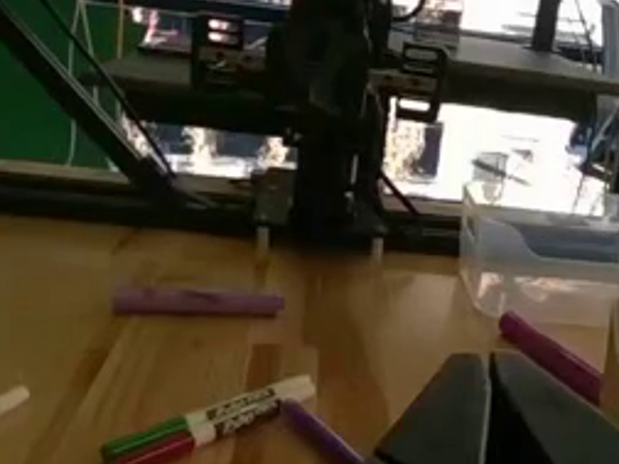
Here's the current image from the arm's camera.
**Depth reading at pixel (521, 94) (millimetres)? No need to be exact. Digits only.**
1129

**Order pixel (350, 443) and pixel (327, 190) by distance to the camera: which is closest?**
pixel (350, 443)

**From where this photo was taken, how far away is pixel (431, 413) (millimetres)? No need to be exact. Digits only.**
80

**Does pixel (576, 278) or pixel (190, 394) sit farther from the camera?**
pixel (576, 278)

